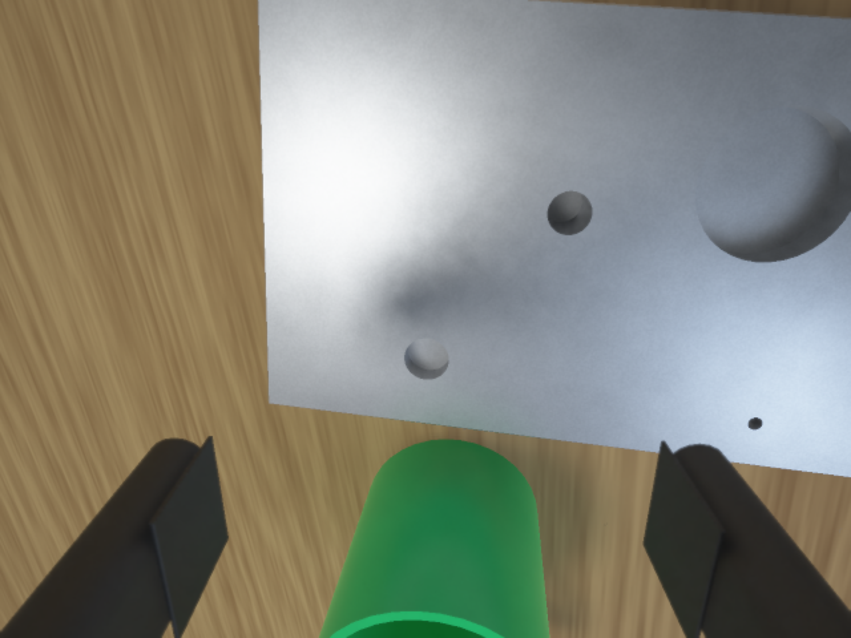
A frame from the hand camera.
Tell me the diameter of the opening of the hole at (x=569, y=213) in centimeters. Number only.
1.3

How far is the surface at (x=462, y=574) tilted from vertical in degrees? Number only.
0

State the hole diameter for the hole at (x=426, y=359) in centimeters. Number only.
1.5

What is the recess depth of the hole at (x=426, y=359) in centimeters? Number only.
0.7

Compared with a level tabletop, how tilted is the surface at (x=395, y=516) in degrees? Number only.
90

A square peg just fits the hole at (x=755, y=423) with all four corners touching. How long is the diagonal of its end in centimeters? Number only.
0.4

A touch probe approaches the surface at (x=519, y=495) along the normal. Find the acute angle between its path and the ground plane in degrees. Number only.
0

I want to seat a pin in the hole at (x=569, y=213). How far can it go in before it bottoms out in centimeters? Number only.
2.1

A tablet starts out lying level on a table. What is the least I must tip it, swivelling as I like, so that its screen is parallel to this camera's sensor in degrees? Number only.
21

